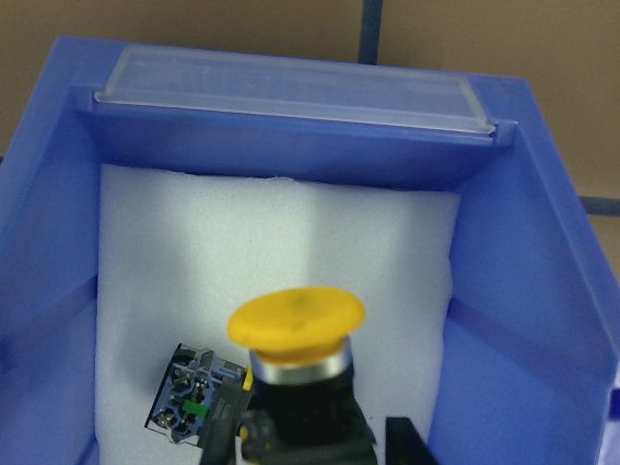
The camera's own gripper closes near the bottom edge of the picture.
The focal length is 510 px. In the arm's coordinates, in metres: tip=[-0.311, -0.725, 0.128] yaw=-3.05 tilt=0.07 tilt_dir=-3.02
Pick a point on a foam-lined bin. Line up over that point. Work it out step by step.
Foam-lined bin: pixel (526, 416)
Going straight down, the gripper lands at: (309, 445)
Gap right in the image ≈ 0.085 m
Gap up in the image ≈ -0.005 m (measured in the arm's xy plane; from this camera angle, the point appears above the landing spot)
Image right, in the arm's axes = (cos(yaw), sin(yaw)) = (cos(-3.05), sin(-3.05)) = (-0.996, -0.091)
Image up, in the arm's axes = (-sin(yaw), cos(yaw)) = (0.091, -0.996)
Move = gap right * image right + gap up * image up = 0.085 * (-0.996, -0.091) + (-0.005) * (0.091, -0.996) = (-0.085, -0.003) m
Target = tip + move = (-0.311, -0.725) + (-0.085, -0.003) = (-0.396, -0.728) m
Distance to move = sqrt((-0.085)^2 + (-0.003)^2) = 0.085 m
Lined up to begin with (within 0.02 m)? 0.085 >= 0.02, so no
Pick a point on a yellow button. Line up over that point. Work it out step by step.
Yellow button: pixel (283, 325)
Going straight down, the gripper lands at: (309, 445)
Gap right in the image ≈ -0.008 m
Gap up in the image ≈ 0.041 m
Image right, in the arm's axes = (cos(yaw), sin(yaw)) = (cos(-3.05), sin(-3.05)) = (-0.996, -0.091)
Image up, in the arm's axes = (-sin(yaw), cos(yaw)) = (0.091, -0.996)
Move = gap right * image right + gap up * image up = -0.008 * (-0.996, -0.091) + 0.041 * (0.091, -0.996) = (0.012, -0.040) m
Target = tip + move = (-0.311, -0.725) + (0.012, -0.040) = (-0.299, -0.765) m
Distance to move = sqrt(0.012^2 + (-0.040)^2) = 0.042 m
Lined up to begin with (within 0.02 m)? 0.042 >= 0.02, so no
